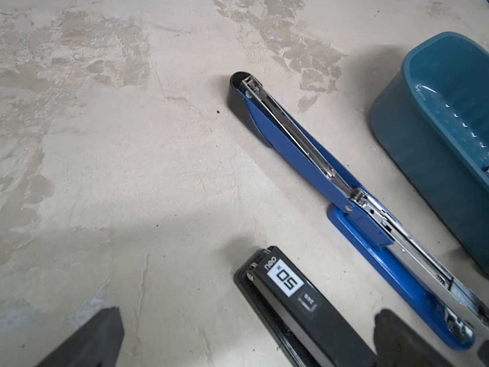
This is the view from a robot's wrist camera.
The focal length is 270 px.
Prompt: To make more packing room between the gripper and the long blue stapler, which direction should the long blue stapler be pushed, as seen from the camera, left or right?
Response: right

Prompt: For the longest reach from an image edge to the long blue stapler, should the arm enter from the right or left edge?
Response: left

